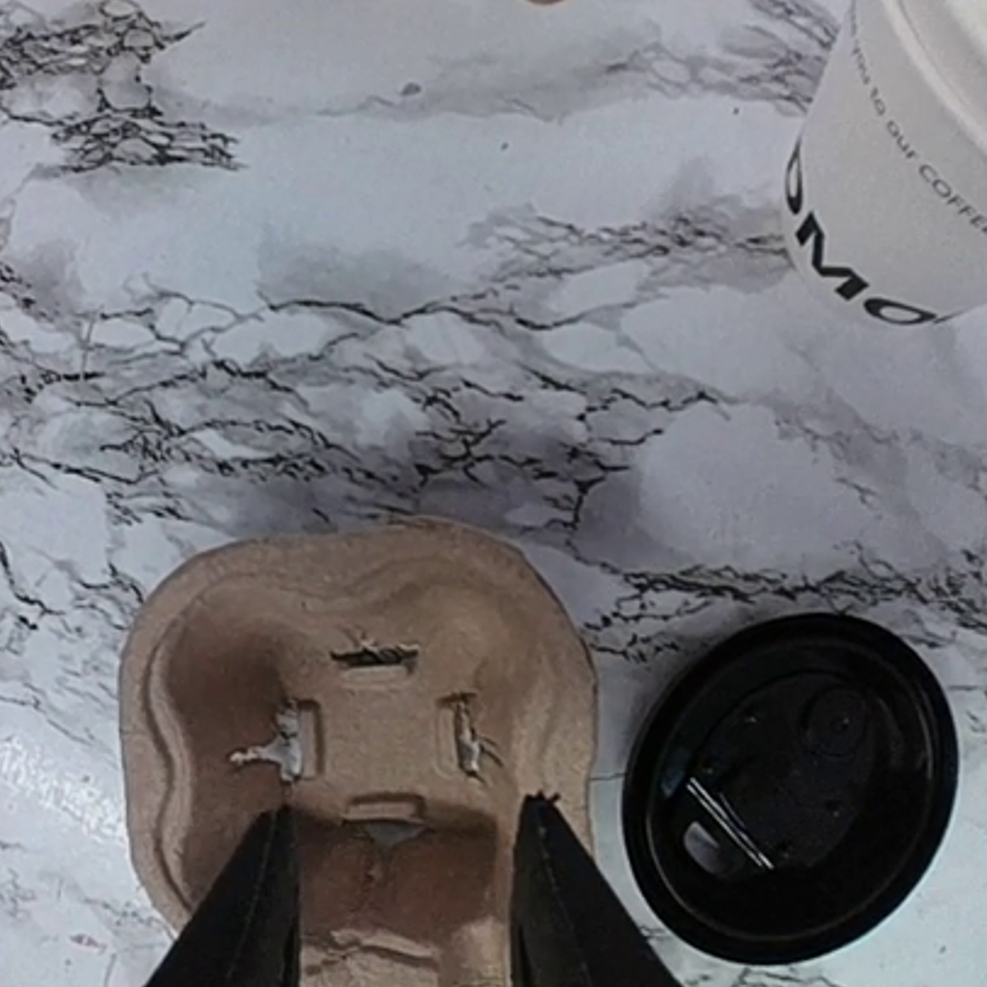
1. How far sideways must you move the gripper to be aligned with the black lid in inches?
Right by 4.0 in
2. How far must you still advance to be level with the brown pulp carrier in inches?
Around 3.5 in
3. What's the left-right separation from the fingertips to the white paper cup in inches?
Right by 3.6 in
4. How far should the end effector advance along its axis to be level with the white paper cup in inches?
Around 2.2 in
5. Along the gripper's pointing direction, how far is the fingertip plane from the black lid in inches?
Around 2.6 in
